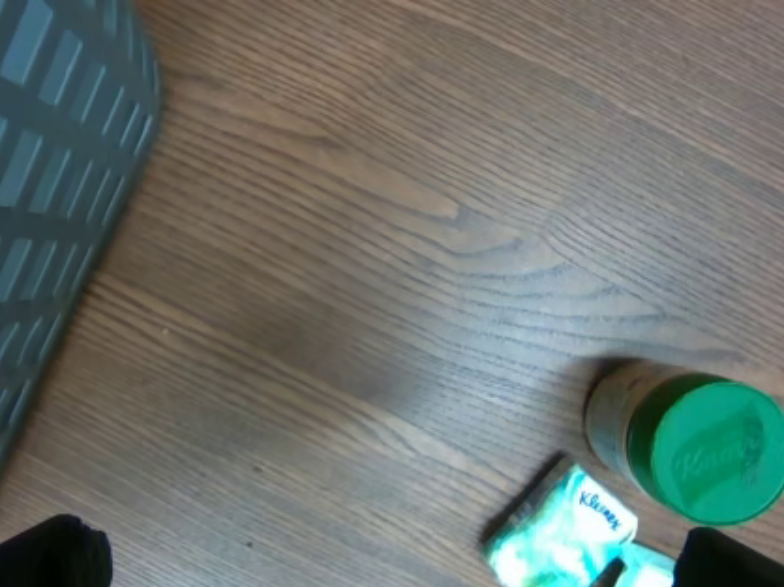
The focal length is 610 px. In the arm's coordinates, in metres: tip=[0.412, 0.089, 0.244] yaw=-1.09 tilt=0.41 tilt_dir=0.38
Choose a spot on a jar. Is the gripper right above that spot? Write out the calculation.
Jar: at (689, 432)
Going straight down, the gripper lands at: (363, 378)
Gap right in the image: about 0.142 m
Gap up in the image: about -0.014 m
Image right, in the arm's axes = (cos(yaw), sin(yaw)) = (cos(-1.09), sin(-1.09)) = (0.462, -0.887)
Image up, in the arm's axes = (-sin(yaw), cos(yaw)) = (0.887, 0.462)
Move = gap right * image right + gap up * image up = 0.142 * (0.462, -0.887) + (-0.014) * (0.887, 0.462) = (0.053, -0.132) m
Goal = tip + move = (0.412, 0.089) + (0.053, -0.132) = (0.465, -0.043) m
Distance to move = sqrt(0.053^2 + (-0.132)^2) = 0.142 m
Lined up (within 0.02 m)? 0.142 >= 0.02, so no
